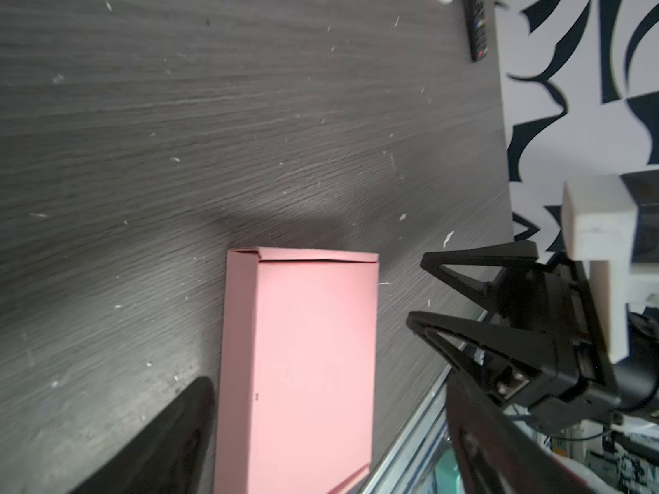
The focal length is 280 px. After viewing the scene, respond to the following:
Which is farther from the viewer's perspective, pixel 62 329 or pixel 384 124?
pixel 384 124

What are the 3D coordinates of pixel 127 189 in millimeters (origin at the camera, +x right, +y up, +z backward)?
(-101, 27, -135)

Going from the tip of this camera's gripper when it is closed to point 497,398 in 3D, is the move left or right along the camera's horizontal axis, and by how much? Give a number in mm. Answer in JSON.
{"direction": "right", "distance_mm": 111}

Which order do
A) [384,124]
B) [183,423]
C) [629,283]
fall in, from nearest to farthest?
1. [183,423]
2. [629,283]
3. [384,124]

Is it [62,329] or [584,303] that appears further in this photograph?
[584,303]

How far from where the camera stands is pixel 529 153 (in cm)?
57.6

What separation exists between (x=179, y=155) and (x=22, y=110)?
6.0cm

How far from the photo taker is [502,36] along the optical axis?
0.539m

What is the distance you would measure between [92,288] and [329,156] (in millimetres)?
173

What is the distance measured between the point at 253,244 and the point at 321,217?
6.3 centimetres

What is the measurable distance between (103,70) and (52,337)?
4.59 inches

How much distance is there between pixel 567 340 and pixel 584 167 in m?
0.541

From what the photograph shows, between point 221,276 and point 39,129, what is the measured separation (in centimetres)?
10.2

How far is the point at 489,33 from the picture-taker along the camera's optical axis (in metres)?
0.464

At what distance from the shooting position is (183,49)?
0.488ft

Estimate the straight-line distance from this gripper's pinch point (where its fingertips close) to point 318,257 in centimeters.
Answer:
8.0

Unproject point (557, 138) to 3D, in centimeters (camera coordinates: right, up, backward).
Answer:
(44.2, 19.7, -53.7)

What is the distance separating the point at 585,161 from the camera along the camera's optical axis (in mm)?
522

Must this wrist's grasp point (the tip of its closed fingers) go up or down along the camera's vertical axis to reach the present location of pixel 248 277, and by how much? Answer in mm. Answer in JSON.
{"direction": "up", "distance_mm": 32}

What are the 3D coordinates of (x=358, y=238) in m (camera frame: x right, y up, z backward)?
(0.027, 0.008, -0.254)

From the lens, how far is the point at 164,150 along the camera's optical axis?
0.145 m

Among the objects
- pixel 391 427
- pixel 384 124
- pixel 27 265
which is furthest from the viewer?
pixel 391 427

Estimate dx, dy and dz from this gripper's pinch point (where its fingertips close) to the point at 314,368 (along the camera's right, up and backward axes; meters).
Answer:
(-0.007, -0.020, -0.071)

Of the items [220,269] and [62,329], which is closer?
[62,329]

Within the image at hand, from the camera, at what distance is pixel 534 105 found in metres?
0.542

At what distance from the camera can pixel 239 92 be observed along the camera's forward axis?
0.172 m

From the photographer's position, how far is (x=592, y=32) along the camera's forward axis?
0.461 metres
